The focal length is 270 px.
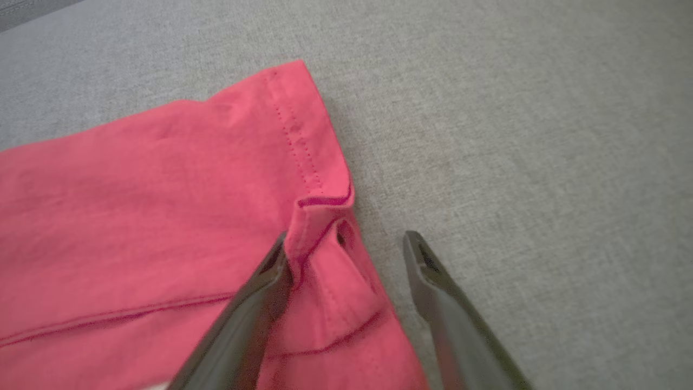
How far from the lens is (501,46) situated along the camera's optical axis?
0.440ft

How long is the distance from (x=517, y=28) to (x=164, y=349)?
218 millimetres

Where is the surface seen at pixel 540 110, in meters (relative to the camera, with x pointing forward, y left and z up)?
(0.118, -0.087, 0.048)

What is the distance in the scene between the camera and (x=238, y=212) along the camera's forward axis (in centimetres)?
10.5

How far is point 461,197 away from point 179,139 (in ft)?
0.398

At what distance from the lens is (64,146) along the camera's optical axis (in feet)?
0.380

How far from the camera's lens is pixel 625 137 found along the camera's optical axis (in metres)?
0.112

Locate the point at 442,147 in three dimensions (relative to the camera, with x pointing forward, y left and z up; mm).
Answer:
(113, -40, 29)

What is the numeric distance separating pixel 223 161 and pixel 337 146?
0.048 metres

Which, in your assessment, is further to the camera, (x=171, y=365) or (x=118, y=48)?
(x=118, y=48)

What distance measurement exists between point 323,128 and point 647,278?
0.135 meters

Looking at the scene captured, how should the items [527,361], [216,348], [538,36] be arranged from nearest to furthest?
[216,348]
[527,361]
[538,36]

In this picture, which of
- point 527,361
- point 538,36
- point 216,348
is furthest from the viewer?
point 538,36

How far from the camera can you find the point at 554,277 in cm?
9.4

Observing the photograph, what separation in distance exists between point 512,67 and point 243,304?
156mm

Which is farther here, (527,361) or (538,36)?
(538,36)

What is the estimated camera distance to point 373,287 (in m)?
0.092

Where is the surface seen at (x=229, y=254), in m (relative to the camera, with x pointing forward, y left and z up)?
(0.099, 0.044, -0.014)

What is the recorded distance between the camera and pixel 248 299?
0.075 m

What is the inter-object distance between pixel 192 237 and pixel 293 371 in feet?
0.203

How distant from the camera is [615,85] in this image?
0.403ft

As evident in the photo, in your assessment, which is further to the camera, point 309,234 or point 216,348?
point 309,234

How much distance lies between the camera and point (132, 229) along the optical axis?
0.104m
